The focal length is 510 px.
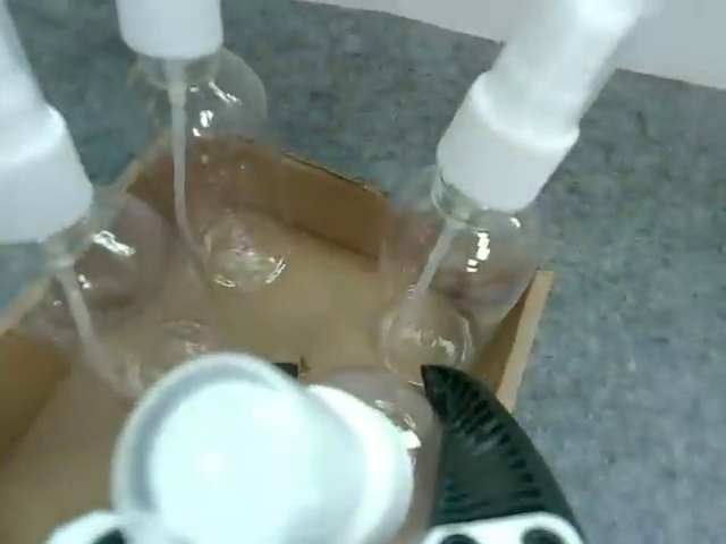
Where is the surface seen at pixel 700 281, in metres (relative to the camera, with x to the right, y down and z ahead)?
(0.142, 0.004, 0.224)

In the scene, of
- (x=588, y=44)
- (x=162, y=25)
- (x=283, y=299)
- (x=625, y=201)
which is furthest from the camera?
(x=625, y=201)

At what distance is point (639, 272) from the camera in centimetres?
22.5

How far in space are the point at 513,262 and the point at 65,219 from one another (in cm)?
9.8

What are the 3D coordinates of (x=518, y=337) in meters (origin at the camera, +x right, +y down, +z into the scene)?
(0.046, 0.021, 0.165)

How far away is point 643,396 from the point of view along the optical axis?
0.655 feet

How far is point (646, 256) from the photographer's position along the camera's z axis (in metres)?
0.229

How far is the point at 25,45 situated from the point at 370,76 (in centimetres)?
18.4

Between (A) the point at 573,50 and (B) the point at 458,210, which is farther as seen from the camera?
(B) the point at 458,210

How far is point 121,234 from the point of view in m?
0.114

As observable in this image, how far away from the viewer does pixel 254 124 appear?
0.147 meters

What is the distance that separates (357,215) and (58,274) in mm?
114

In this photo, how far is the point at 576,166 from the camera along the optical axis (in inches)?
9.87

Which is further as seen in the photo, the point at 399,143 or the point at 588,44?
the point at 399,143

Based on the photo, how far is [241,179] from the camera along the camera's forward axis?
0.531ft

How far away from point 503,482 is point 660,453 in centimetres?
14.0

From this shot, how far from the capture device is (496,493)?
0.081 m
